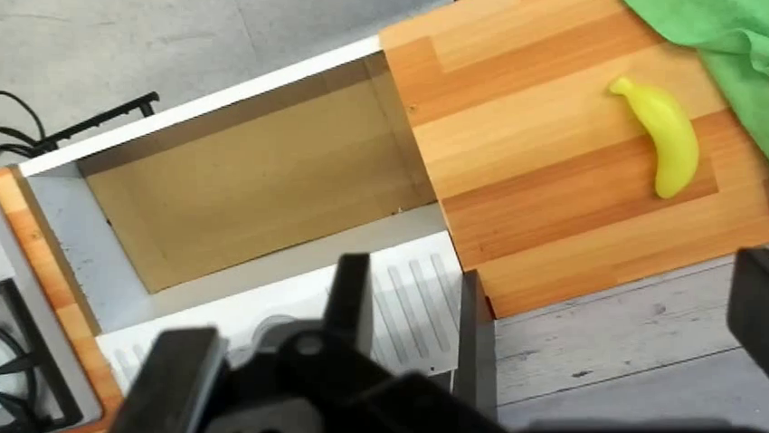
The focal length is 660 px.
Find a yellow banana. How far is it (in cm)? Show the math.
Pixel: (670, 143)
Endpoints: (638, 83), (686, 186)
Size in pixels = sqrt((686 - 638)**2 + (186 - 83)**2) = 114 px
Actual size ~ 8.4 cm
Depth = focal length * actual size / size in pixels = 660 * 8.4 / 114 = 48.6 cm
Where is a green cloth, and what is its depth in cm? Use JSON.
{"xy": [742, 3], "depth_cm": 42.7}
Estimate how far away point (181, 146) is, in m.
0.613
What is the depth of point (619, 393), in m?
0.397
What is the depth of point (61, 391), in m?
0.562
